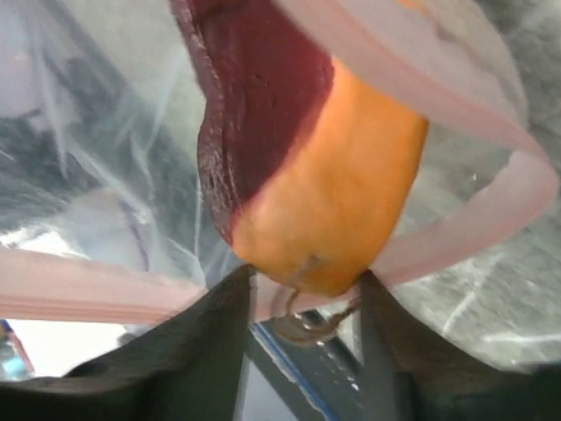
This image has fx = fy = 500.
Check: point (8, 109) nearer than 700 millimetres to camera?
yes
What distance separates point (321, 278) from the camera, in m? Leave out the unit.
0.14
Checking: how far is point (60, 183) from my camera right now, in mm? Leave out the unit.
443
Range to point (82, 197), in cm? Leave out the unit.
45
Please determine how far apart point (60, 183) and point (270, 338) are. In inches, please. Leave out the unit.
9
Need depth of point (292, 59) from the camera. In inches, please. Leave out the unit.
5
